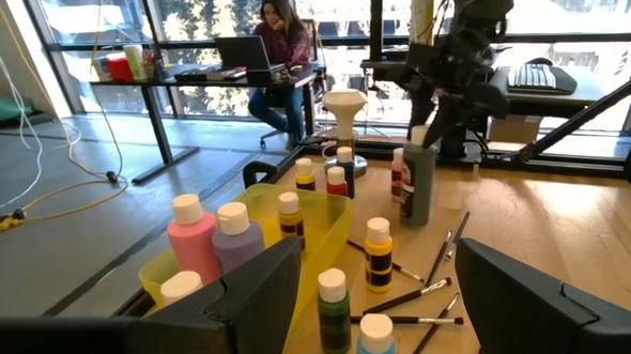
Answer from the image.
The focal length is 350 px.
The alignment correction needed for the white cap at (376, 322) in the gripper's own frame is 1.6 cm to the right and 14.6 cm down.
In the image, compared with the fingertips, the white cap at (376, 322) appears lower.
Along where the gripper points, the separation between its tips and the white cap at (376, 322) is 13.7 cm.
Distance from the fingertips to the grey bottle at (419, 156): 41.5 cm.
